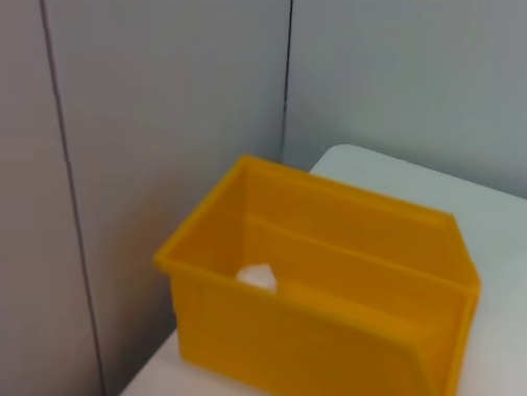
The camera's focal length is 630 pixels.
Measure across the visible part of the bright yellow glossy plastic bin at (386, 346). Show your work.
True span: about 23.1 cm
Edges: (163, 246), (466, 335)
Span in pixels = sqrt((466 - 163)^2 + (335 - 246)^2) = 316 px
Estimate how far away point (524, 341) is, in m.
0.553
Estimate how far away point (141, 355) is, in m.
0.565
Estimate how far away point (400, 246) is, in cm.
52.0
